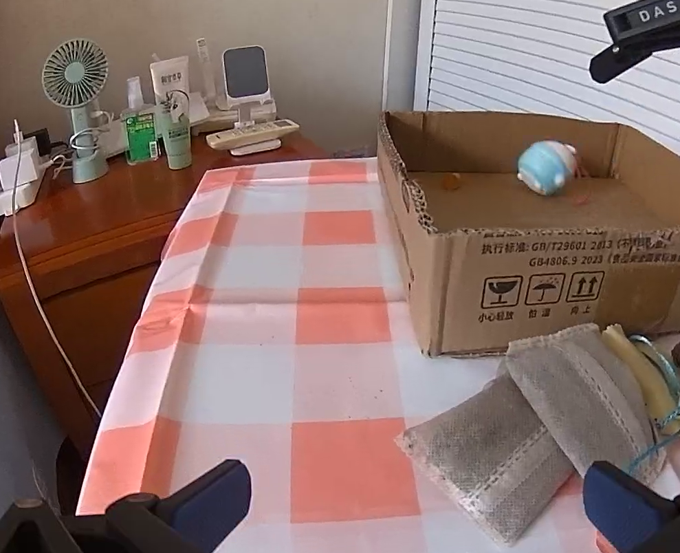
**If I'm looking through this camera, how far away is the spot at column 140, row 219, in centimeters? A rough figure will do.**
roughly 56 cm

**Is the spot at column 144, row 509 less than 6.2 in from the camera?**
yes

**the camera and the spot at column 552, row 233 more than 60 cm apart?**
no

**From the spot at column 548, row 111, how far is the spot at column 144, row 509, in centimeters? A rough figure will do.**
roughly 82 cm

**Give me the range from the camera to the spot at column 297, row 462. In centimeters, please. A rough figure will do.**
roughly 22 cm

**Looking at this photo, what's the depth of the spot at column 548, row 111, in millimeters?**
roughly 755 mm

